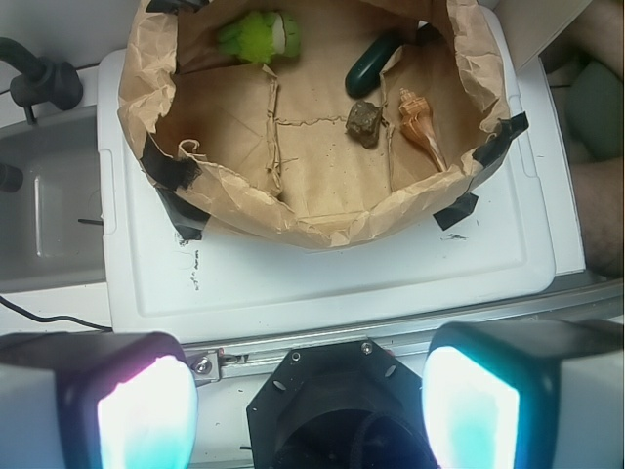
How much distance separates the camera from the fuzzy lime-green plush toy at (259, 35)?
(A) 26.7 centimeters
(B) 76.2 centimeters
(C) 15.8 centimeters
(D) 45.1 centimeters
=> (A) 26.7 centimeters
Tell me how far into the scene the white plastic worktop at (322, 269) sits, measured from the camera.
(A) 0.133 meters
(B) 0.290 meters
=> (B) 0.290 meters
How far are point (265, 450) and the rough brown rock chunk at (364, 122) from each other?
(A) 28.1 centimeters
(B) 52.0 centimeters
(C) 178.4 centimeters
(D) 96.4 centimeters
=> (A) 28.1 centimeters
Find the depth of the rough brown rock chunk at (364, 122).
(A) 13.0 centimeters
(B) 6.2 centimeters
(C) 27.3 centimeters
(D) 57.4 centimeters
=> (C) 27.3 centimeters
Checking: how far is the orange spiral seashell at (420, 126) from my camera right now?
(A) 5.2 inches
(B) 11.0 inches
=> (B) 11.0 inches
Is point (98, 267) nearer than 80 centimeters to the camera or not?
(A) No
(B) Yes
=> (B) Yes
